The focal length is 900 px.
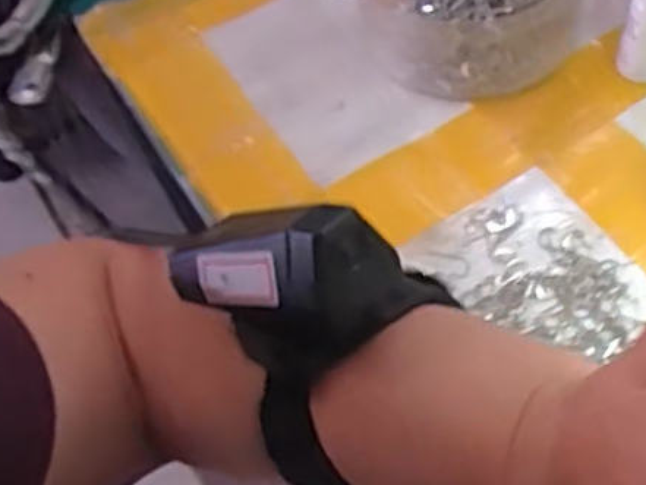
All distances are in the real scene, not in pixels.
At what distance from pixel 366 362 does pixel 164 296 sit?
0.10 meters

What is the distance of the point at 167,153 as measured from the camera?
0.50 m

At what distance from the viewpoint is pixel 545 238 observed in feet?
1.32

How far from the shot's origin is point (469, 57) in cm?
46.8

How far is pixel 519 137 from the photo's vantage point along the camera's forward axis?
1.478ft

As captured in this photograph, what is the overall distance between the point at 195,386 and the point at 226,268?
0.07m

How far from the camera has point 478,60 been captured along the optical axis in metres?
0.47

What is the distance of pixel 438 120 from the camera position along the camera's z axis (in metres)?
0.47

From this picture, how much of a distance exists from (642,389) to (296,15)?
1.355ft

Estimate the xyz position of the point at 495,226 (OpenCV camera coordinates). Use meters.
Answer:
(0.080, -0.008, 0.413)

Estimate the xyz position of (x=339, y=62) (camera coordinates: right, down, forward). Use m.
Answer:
(0.011, -0.097, 0.502)

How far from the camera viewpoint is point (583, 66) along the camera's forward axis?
0.47 metres

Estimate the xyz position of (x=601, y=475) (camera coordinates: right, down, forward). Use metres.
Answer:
(0.054, 0.046, 0.169)

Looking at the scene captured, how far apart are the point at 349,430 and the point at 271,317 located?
1.61 inches

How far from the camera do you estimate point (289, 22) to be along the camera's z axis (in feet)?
1.77

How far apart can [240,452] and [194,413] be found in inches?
0.86

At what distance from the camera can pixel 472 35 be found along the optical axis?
46.4cm
